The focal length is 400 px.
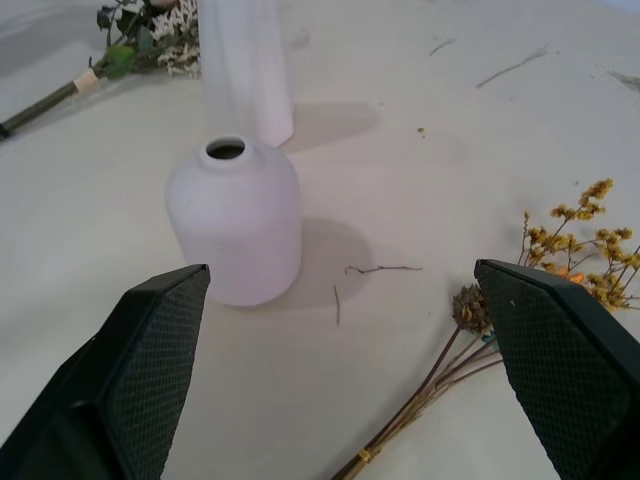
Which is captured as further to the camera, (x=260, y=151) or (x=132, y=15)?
(x=132, y=15)

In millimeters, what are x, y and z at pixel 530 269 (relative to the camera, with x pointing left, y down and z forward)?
(-49, 7, 89)

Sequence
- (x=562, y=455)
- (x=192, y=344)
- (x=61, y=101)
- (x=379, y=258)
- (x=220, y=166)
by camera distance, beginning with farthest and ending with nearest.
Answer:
(x=61, y=101), (x=379, y=258), (x=220, y=166), (x=192, y=344), (x=562, y=455)

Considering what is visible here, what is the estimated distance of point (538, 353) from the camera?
0.076m

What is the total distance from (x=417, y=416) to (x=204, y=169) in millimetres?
167

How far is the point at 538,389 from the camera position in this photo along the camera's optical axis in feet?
0.248

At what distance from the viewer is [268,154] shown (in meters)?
0.200

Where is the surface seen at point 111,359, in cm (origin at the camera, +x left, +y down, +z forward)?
(3.1, 1.9, 6.0)

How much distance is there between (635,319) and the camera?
24.3cm

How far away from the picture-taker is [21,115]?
33.7cm

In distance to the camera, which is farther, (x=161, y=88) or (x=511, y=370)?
(x=161, y=88)

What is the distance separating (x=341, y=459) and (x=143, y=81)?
38.1 cm

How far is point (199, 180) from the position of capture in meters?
0.189

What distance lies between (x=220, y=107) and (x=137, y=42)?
139mm

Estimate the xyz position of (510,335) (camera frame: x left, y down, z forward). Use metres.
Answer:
(-0.043, 0.021, 0.087)

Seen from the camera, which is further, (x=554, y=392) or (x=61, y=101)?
(x=61, y=101)

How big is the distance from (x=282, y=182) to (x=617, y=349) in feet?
0.522

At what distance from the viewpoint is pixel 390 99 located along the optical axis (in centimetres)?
39.2

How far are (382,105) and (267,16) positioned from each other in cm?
15.5

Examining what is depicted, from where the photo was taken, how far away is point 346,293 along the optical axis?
254 mm

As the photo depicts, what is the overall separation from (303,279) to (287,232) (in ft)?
0.188

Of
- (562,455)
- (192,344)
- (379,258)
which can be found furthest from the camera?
(379,258)

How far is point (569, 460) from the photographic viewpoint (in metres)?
0.067
